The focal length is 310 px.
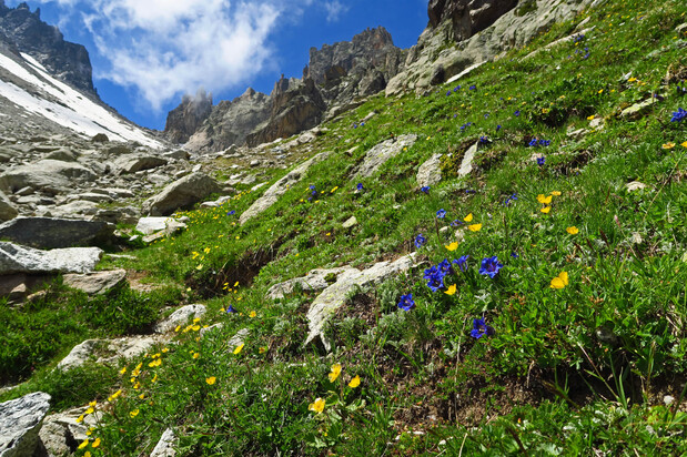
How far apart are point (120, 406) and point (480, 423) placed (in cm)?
438

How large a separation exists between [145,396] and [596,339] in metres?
5.15

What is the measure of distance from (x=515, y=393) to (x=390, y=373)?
1044 millimetres

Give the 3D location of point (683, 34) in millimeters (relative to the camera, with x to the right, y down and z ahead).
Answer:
(7580, -4322, 7016)

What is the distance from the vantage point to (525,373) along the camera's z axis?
2.27 m

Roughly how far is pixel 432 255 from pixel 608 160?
9.16 ft

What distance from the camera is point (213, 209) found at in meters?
15.1

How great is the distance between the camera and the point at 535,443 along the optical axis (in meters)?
1.84

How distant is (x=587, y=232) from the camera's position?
3070 mm

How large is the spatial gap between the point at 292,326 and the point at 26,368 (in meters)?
5.45

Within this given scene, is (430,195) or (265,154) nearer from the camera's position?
(430,195)

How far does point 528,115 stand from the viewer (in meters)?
7.04

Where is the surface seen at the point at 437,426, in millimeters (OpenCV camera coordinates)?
(711, 1493, 2369)

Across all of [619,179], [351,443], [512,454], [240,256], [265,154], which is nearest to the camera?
[512,454]

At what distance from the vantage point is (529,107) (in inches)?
285

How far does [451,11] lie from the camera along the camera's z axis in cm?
5484

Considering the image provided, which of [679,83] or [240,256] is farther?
[240,256]

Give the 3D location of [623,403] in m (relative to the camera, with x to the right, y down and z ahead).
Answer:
(1.59, 0.99, 1.79)

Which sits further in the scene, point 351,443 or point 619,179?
point 619,179

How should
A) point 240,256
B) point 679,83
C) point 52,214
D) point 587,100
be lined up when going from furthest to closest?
point 52,214 > point 240,256 > point 587,100 > point 679,83

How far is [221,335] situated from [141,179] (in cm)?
2538

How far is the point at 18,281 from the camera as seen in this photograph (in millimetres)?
7316

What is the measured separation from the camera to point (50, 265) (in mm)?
7926
